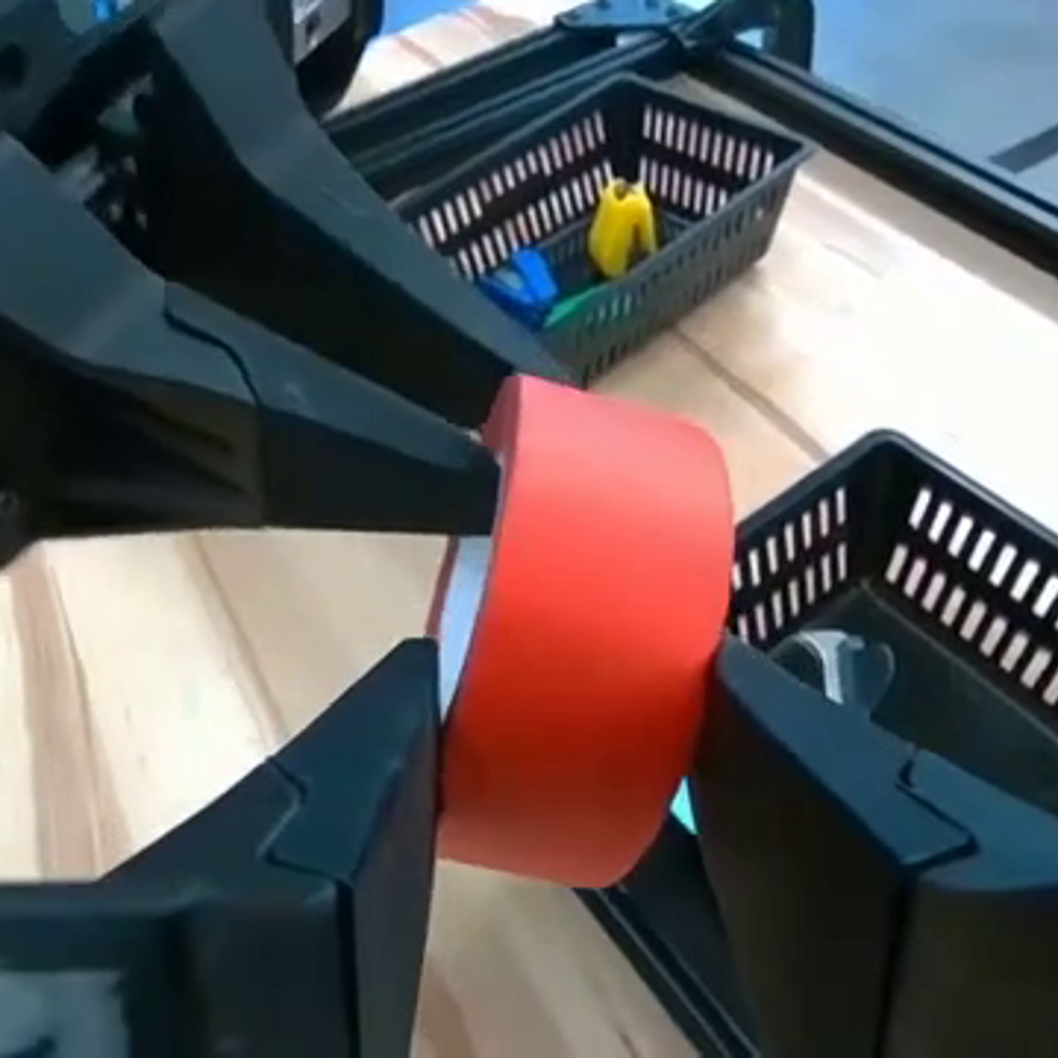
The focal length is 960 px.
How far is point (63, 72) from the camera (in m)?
0.134
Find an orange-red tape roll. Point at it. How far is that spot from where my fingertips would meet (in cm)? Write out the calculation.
Where the fingertips would meet: at (582, 687), depth ≈ 10.9 cm
Orange-red tape roll: at (583, 601), depth ≈ 9.2 cm
Ahead = object depth − fingertip depth = 9.2 − 10.9 = -1.7 cm
Right of the fingertips ≈ -0.2 cm
Down from the fingertips ≈ -1.1 cm
Straight-line distance = √(ahead² + right² + down²) = √((-1.7)² + (-0.2)² + (-1.1)²) = 2.0 cm
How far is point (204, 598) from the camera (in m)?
0.351
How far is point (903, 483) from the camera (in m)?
0.278
